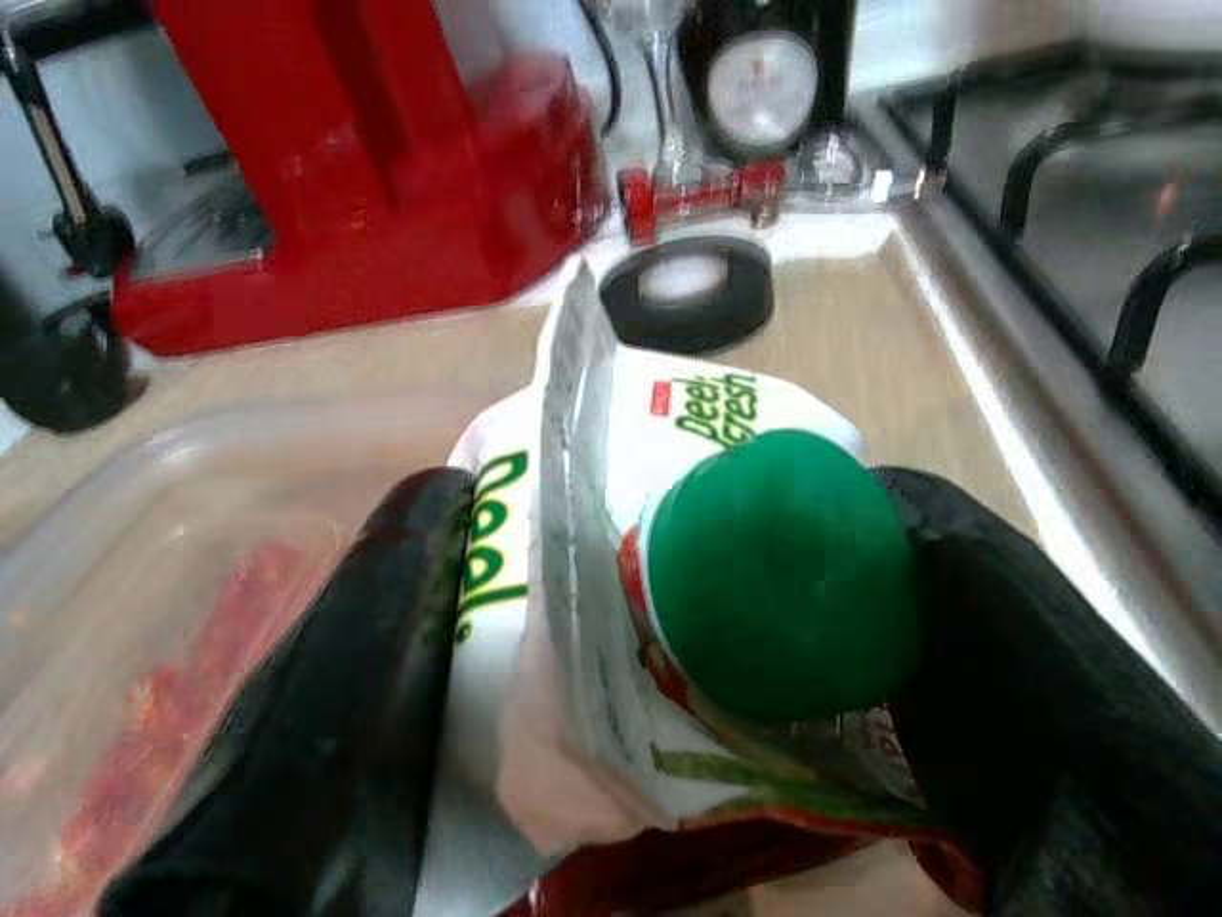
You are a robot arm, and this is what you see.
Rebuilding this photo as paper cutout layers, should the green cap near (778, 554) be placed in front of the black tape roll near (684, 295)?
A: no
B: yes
B
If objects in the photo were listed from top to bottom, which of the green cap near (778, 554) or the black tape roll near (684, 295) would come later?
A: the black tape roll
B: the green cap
B
